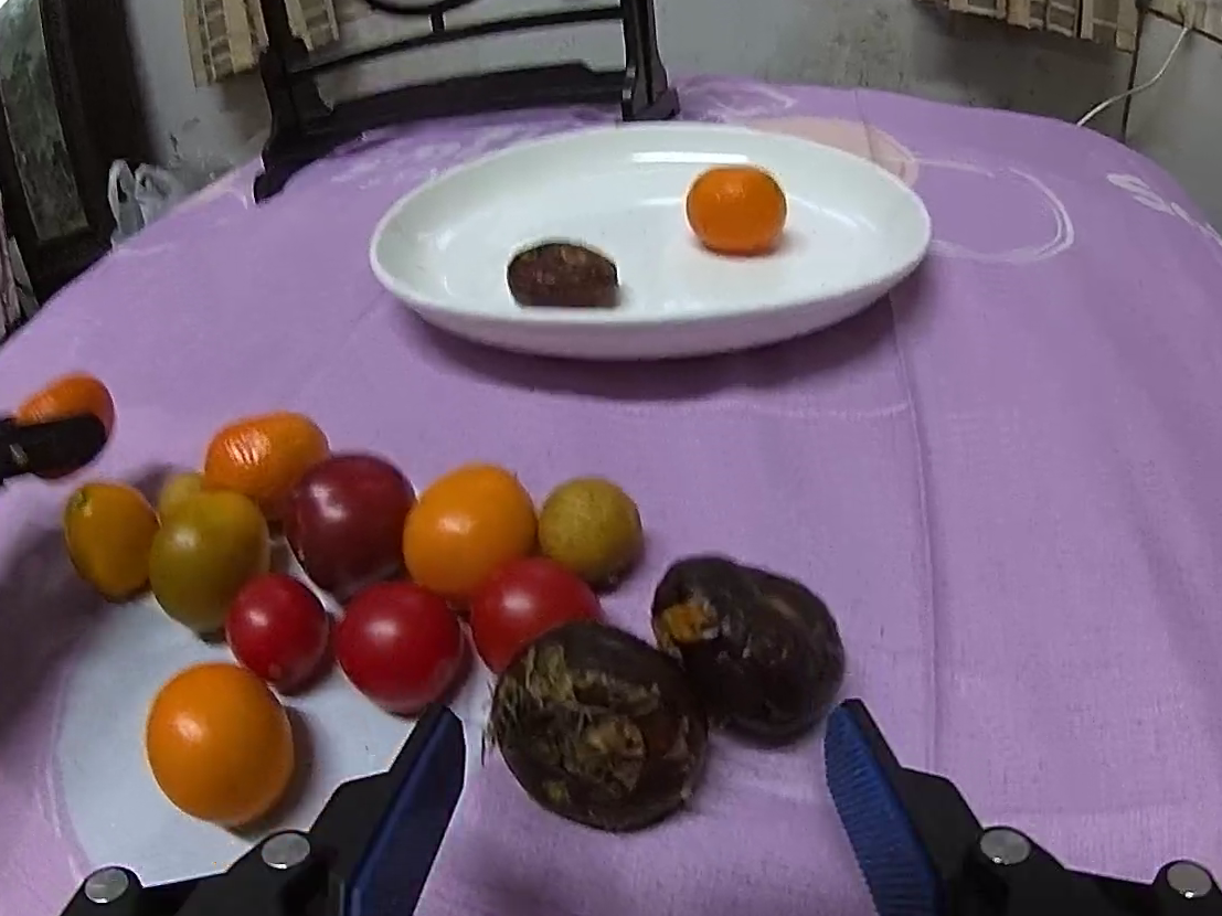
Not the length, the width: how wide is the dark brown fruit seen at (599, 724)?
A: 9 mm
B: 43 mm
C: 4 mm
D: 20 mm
B
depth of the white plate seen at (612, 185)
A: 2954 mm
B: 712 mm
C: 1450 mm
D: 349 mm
D
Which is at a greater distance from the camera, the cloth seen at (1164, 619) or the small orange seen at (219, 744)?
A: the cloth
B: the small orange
A
